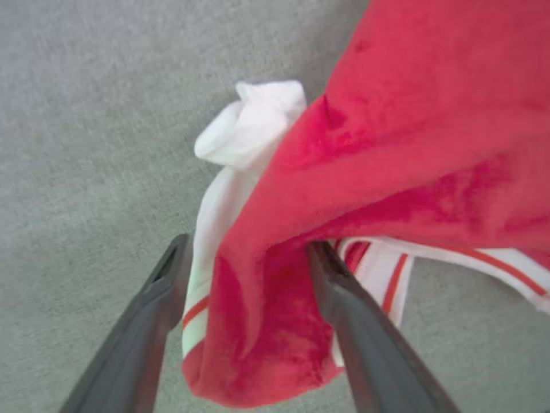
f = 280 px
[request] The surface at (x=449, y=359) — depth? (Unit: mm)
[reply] Roughly 145 mm
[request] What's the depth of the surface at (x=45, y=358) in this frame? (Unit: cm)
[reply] Roughly 13.7 cm
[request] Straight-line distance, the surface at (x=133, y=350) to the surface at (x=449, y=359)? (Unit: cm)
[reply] Roughly 15.2 cm
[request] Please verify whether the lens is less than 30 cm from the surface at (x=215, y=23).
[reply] Yes
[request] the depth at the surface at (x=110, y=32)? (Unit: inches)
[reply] Roughly 5.3 in
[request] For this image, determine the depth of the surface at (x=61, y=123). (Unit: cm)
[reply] Roughly 13.4 cm
